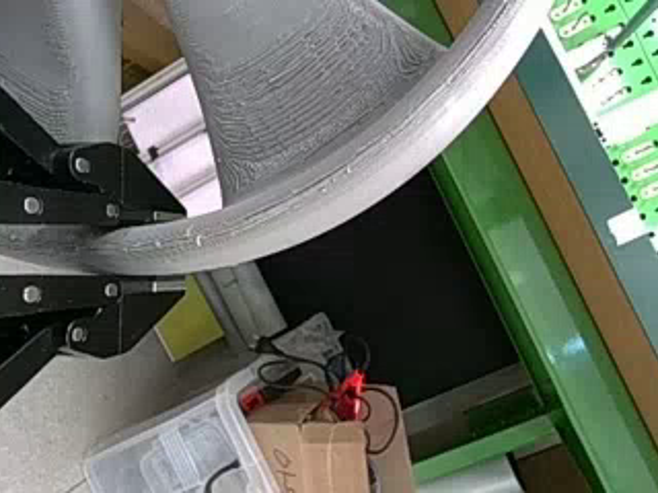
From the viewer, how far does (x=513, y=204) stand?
0.413 m

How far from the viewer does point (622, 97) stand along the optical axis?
3.405 ft

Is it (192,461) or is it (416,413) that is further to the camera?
(416,413)

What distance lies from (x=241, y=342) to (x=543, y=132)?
1.069m

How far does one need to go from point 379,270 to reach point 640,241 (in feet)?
3.207

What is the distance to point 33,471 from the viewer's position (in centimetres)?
77.4

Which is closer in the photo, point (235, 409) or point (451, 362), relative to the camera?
point (235, 409)

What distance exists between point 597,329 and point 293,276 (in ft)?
3.243

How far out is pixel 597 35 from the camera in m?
1.046

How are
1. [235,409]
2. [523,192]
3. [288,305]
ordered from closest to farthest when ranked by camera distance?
[523,192] < [235,409] < [288,305]

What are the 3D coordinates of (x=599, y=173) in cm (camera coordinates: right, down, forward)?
(18.4, -5.0, 28.8)

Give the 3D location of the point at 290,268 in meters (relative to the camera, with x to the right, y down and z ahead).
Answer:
(-0.109, 0.064, 1.321)

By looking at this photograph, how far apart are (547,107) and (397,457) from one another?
0.700 metres

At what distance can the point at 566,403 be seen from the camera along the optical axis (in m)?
0.407

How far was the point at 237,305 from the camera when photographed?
4.070 feet

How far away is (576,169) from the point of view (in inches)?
11.47

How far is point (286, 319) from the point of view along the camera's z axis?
4.356 feet
